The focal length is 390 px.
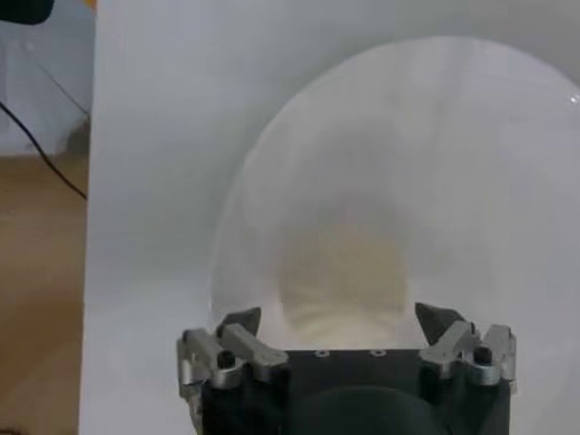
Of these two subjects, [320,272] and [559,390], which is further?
[559,390]

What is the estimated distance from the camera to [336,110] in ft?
0.756

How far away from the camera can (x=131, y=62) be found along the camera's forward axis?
9.33 inches

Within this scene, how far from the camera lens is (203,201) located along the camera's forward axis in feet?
0.802

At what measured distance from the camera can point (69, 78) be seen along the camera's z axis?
2.408 feet

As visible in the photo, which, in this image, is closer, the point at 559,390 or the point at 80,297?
the point at 559,390

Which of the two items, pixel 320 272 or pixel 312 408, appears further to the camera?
pixel 320 272

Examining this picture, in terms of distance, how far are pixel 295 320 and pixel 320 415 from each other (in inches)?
4.76

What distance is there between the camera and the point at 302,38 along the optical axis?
9.76 inches

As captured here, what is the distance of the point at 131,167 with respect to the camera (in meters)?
0.239

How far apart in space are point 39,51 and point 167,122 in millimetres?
646

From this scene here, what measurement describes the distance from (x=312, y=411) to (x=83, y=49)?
2.616 feet

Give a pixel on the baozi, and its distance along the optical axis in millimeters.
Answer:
(344, 277), 250 millimeters

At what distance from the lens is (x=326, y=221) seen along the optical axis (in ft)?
0.805

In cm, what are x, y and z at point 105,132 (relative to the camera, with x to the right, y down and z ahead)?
(-10.7, -4.9, 23.7)

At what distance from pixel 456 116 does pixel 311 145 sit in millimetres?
100

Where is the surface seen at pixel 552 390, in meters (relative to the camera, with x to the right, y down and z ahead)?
(0.202, 0.133, 0.279)

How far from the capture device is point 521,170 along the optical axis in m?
0.262
